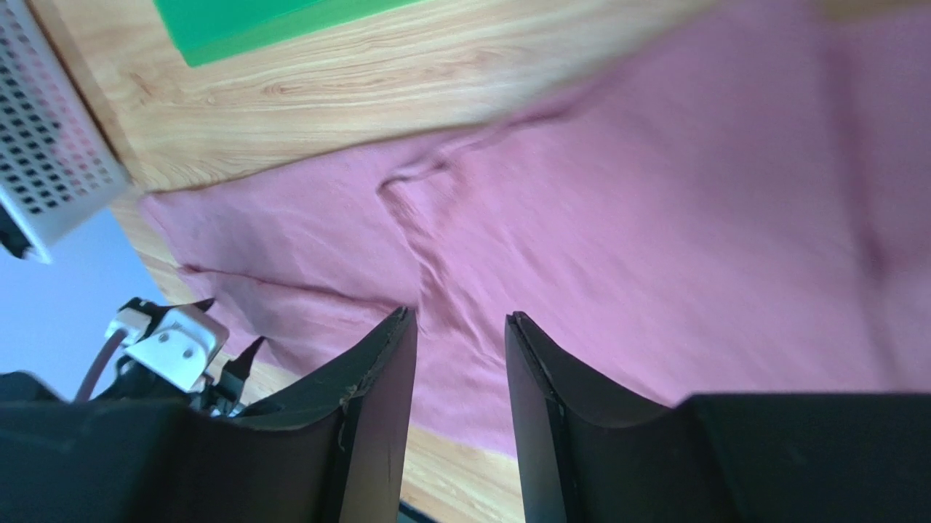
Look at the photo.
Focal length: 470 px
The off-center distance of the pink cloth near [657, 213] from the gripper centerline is 3.1 inches to the right.
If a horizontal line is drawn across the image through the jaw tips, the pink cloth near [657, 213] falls above it.
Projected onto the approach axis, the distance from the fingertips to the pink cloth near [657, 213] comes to 1.9 inches.
